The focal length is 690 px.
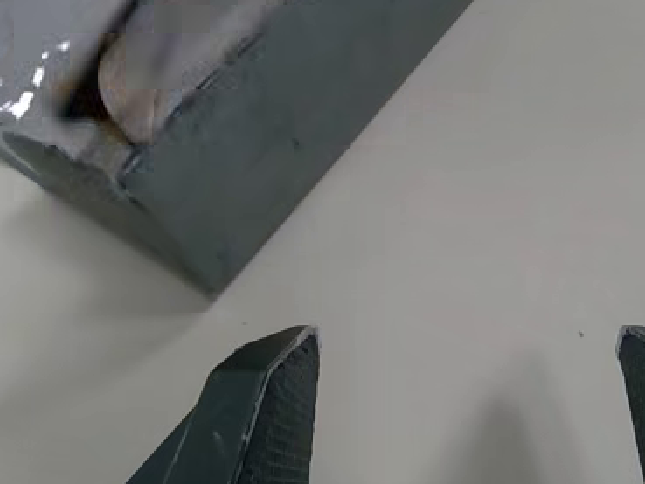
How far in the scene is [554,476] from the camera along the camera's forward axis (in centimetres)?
11.6

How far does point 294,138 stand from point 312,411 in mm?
60

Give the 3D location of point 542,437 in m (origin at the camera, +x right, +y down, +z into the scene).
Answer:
(0.040, 0.035, 0.120)

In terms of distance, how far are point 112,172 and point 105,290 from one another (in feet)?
0.19

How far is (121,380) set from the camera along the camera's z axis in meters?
0.15

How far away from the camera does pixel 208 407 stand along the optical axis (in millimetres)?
75

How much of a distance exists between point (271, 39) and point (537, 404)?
0.08 m

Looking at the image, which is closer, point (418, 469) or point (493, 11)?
point (418, 469)

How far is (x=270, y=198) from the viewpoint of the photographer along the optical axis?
5.88 inches

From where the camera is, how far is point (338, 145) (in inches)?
6.40

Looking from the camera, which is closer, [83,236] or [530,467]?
[530,467]

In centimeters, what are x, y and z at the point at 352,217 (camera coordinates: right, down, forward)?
(0.7, -0.5, 15.7)

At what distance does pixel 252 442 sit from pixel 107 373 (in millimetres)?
90

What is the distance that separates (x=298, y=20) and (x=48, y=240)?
0.09 metres

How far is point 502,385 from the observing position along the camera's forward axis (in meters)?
0.13

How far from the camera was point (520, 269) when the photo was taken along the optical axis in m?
0.14

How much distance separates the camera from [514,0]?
18.0cm

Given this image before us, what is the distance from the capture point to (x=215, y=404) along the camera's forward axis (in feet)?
0.25

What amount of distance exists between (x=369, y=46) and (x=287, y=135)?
28 millimetres

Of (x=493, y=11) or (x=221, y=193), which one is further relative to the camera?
(x=493, y=11)

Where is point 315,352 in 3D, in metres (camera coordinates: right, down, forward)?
(-0.001, 0.018, 0.116)
